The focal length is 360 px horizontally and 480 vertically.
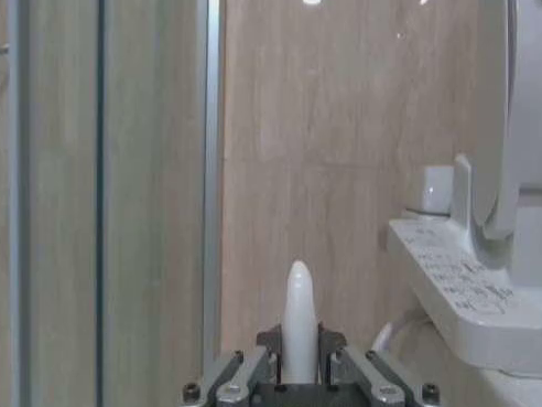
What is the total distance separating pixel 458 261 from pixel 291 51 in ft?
1.64

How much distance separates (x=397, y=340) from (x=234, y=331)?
31.8cm

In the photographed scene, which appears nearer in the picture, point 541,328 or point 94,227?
point 541,328

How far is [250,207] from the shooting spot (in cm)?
71.8

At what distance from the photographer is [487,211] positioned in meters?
0.41

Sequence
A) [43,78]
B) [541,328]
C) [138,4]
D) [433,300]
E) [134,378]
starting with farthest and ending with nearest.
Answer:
[134,378], [138,4], [43,78], [433,300], [541,328]

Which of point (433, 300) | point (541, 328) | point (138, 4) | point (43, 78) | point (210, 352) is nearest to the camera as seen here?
point (541, 328)

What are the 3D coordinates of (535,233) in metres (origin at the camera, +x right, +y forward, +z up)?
(0.303, 0.391, -0.025)

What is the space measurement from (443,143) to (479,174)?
0.29 meters

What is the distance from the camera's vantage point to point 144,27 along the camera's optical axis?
21.27 inches

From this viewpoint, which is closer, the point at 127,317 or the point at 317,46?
the point at 127,317

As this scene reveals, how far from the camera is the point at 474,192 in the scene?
1.434 ft

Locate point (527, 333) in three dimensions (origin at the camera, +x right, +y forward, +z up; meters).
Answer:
(0.174, 0.229, -0.066)

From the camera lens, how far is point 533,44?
14.56 inches

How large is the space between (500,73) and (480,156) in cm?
7.4

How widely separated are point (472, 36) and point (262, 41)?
420 millimetres

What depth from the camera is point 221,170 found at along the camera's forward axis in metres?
0.73

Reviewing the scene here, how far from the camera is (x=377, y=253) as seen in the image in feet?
2.27

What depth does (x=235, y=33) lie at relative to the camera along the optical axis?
0.76 meters

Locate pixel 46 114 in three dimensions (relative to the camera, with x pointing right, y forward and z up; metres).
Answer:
(-0.220, 0.359, 0.065)

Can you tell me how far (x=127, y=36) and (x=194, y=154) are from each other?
0.852 feet

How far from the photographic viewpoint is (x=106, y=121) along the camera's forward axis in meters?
0.46

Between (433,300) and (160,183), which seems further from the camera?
(160,183)
